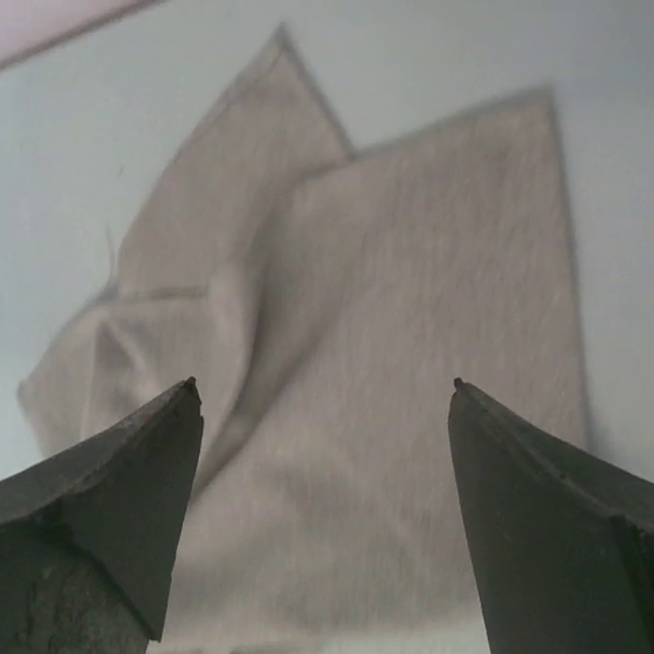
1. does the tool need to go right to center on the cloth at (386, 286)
Yep.
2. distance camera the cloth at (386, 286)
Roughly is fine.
Approximately 26 cm.
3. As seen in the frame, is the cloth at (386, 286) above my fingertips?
Yep.
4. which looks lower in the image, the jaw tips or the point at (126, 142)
The jaw tips.
